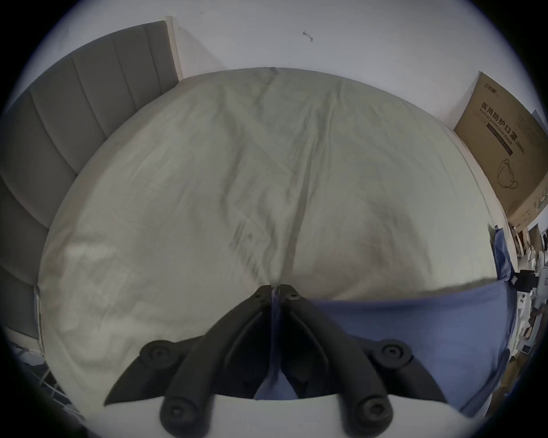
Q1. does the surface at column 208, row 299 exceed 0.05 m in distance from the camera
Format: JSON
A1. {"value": true}

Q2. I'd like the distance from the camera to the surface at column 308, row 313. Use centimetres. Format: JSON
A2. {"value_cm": 7}

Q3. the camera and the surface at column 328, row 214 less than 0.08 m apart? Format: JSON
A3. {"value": false}

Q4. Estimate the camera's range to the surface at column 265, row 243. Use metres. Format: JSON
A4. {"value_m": 0.13}

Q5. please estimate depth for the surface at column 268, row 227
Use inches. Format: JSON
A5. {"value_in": 5}

